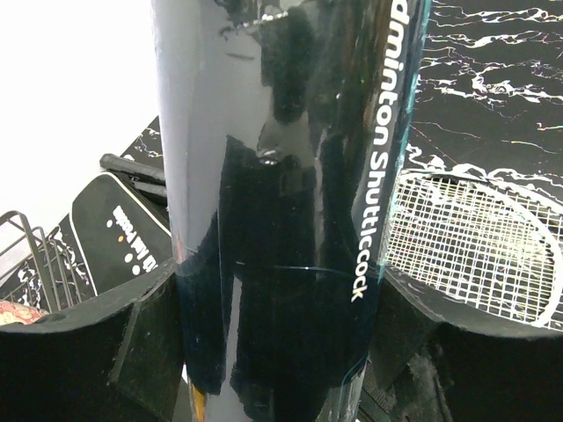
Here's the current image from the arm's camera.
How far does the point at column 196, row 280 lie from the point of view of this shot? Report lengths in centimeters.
about 9.3cm
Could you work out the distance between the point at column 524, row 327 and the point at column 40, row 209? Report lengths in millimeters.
about 672mm
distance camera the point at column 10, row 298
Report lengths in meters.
about 0.537m
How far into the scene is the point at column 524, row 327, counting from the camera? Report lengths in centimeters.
about 7.0cm
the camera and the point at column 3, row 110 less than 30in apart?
yes
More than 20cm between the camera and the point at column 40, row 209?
yes
